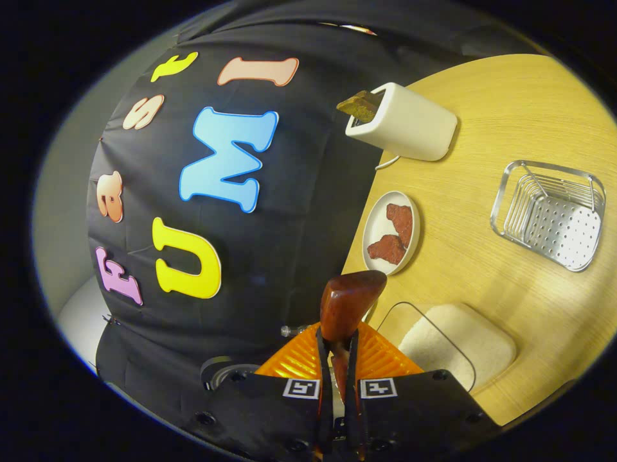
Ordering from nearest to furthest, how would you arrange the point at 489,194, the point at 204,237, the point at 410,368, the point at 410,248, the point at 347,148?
1. the point at 410,368
2. the point at 489,194
3. the point at 410,248
4. the point at 347,148
5. the point at 204,237

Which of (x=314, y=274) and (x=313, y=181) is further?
(x=314, y=274)

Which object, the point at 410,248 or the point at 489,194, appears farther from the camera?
the point at 410,248

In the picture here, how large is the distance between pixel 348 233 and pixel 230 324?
684 millimetres

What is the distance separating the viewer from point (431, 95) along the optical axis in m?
0.336

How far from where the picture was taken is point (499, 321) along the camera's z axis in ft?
0.474

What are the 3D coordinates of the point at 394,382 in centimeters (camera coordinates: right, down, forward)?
(3.1, 6.8, 5.4)

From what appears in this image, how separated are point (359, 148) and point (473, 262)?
548 millimetres

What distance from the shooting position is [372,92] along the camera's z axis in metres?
0.293

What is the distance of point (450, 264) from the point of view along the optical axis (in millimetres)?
267

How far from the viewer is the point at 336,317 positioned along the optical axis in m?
0.093

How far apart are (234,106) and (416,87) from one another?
59.2 cm

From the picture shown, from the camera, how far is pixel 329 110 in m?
0.573

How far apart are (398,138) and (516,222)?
0.239m

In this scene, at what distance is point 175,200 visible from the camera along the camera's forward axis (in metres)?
0.647

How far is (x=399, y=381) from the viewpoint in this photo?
0.177ft

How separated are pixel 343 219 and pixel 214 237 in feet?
1.539

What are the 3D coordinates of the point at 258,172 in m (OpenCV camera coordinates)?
(-0.167, -0.213, 0.635)

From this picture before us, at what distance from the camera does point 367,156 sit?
2.077 feet

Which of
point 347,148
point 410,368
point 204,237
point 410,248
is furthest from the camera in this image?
point 204,237

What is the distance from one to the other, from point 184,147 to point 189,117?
0.140 metres

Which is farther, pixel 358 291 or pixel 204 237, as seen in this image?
pixel 204 237

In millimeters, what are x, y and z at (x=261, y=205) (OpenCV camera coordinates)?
(-159, -97, 668)
